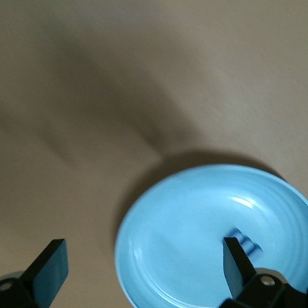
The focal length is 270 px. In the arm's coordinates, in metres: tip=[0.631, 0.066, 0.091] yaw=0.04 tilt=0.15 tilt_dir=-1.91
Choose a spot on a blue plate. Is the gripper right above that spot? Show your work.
Blue plate: at (181, 239)
Going straight down, the gripper lands at: (154, 192)
Offset right in the picture ≈ 0.025 m
Offset up in the picture ≈ -0.058 m
Picture right, in the arm's axes = (cos(yaw), sin(yaw)) = (cos(0.04), sin(0.04)) = (0.999, 0.040)
Picture up, in the arm's axes = (-sin(yaw), cos(yaw)) = (-0.040, 0.999)
Move = offset right × picture right + offset up × picture up = 0.025 × (0.999, 0.040) + (-0.058) × (-0.040, 0.999) = (0.027, -0.057) m
New position = tip + move = (0.631, 0.066) + (0.027, -0.057) = (0.658, 0.009) m
Length of the move = √(0.027² + (-0.057)²) = 0.063 m
Lined up (within 0.02 m)? 0.063 ≥ 0.02, so no
